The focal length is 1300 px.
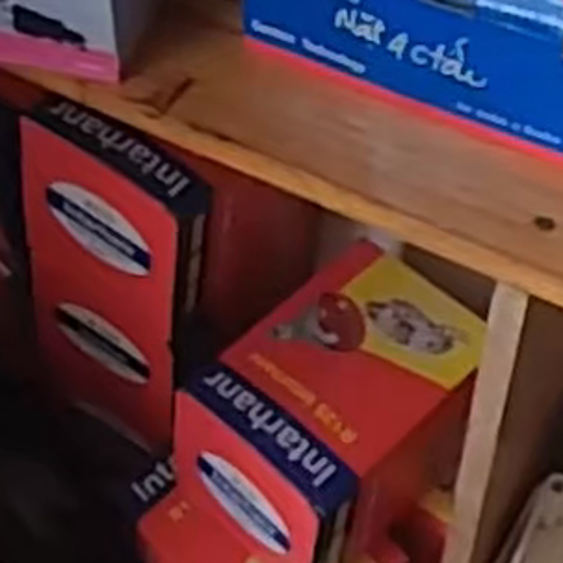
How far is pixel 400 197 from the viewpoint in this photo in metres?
0.587

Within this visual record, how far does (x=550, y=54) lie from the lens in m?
0.546

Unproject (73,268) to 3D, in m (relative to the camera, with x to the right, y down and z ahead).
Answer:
(-0.132, -0.009, 0.828)

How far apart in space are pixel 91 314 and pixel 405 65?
13.27 inches

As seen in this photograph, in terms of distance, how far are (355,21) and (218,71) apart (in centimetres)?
7.9

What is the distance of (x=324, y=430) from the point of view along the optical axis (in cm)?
75.1

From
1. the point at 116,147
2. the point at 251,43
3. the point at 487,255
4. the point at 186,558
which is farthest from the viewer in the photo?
the point at 186,558

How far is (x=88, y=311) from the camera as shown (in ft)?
2.798

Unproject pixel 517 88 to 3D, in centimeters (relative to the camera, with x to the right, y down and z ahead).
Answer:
(10.3, -8.5, 56.9)

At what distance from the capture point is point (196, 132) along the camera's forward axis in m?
0.620

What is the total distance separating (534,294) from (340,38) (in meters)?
0.149

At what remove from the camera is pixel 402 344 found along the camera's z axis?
0.789 m

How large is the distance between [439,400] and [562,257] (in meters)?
0.230

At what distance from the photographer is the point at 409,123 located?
1.982ft

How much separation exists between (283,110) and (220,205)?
0.465 ft

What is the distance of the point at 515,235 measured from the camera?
1.851 ft

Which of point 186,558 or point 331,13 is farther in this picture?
point 186,558

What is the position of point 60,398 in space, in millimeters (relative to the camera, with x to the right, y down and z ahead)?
(-158, 83, 936)

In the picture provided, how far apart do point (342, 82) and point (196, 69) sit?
0.073m

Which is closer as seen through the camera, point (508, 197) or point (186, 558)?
point (508, 197)

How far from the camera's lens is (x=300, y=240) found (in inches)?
37.99

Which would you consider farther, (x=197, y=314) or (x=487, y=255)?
(x=197, y=314)

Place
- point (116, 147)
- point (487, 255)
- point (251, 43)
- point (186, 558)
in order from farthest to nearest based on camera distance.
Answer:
point (186, 558), point (116, 147), point (251, 43), point (487, 255)
